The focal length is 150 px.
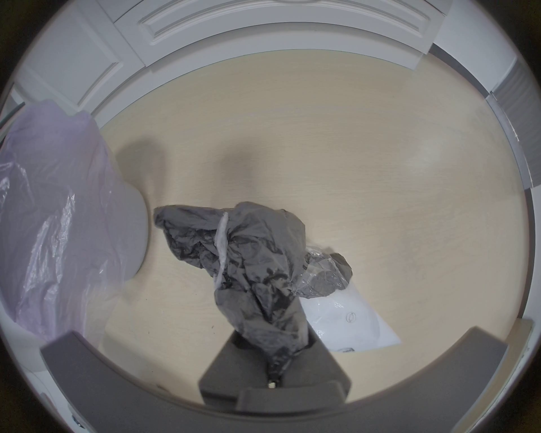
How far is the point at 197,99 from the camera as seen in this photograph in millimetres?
231

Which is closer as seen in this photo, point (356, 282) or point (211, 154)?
point (356, 282)

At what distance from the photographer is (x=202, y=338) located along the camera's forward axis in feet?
0.527

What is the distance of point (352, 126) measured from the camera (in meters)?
0.187

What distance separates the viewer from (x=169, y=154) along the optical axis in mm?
215

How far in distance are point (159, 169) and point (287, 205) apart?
9.08 inches

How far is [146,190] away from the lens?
8.27 inches

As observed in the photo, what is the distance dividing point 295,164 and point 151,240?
0.820 feet

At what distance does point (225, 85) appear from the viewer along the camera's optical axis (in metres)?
0.230

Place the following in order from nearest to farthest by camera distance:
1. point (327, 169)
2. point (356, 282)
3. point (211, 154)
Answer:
1. point (356, 282)
2. point (327, 169)
3. point (211, 154)

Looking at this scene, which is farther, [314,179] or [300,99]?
[300,99]

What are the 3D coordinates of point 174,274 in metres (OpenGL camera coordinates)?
(-0.138, -0.084, -0.179)

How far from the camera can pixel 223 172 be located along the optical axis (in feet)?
0.638

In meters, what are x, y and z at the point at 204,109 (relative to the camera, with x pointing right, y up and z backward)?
(-0.125, 0.203, -0.223)

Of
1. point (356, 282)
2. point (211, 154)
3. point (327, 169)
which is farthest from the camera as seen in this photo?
point (211, 154)

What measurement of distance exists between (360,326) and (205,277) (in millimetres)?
211

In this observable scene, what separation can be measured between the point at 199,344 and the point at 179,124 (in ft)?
1.242

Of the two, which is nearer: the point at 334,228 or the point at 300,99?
the point at 334,228

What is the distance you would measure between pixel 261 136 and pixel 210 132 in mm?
89

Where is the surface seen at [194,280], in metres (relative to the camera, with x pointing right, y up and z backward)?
(-0.103, -0.085, -0.175)

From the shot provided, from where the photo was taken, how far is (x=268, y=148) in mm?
193

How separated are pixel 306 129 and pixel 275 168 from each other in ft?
0.260

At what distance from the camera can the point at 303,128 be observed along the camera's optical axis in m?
0.193
